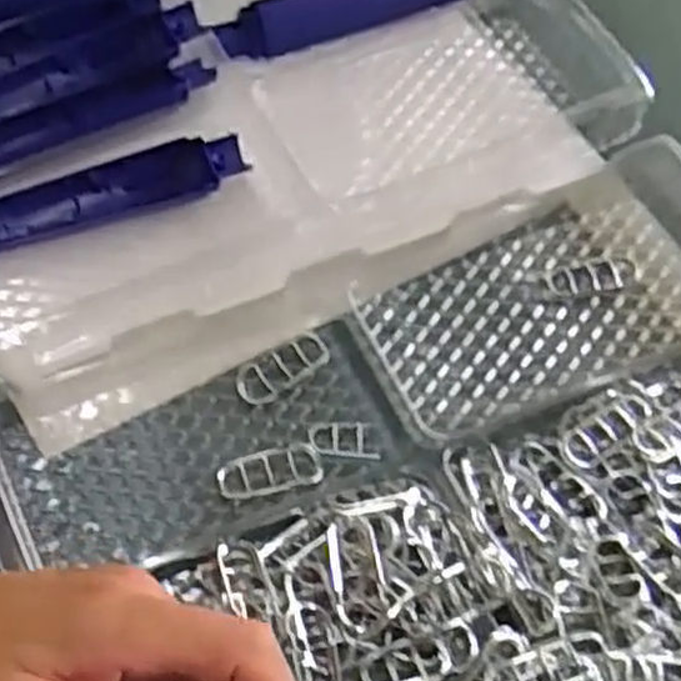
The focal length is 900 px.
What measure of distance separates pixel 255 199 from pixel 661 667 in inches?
12.49

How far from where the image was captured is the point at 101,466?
1.435ft

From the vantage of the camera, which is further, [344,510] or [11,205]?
[11,205]

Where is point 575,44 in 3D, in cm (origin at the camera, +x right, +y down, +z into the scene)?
(14.0, -17.8, 62.5)

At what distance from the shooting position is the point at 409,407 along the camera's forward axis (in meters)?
0.478

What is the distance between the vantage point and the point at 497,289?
0.526 m

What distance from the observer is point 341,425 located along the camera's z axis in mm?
468

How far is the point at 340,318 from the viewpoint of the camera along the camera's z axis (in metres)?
0.499

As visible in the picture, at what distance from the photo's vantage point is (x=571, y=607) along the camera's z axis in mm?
423

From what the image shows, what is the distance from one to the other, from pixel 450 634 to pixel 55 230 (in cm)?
30.1

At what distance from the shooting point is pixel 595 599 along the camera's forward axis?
424mm

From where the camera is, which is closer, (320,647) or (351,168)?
(320,647)

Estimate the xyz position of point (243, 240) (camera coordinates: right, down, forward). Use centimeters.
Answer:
(-5.5, -5.3, 50.4)

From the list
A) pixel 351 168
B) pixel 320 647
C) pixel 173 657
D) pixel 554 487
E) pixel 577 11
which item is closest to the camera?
pixel 173 657

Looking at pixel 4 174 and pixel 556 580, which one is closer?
pixel 556 580

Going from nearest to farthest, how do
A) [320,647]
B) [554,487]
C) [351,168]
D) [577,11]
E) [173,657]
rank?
[173,657] < [320,647] < [554,487] < [351,168] < [577,11]

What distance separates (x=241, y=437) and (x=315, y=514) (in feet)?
0.199

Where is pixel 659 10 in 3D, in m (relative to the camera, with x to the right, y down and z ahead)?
(0.301, -0.313, 1.004)

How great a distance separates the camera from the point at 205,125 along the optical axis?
54.2cm

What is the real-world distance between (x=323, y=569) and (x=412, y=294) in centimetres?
17.2

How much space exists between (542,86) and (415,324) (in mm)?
206

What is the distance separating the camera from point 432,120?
582mm

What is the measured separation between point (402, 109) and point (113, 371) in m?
0.249
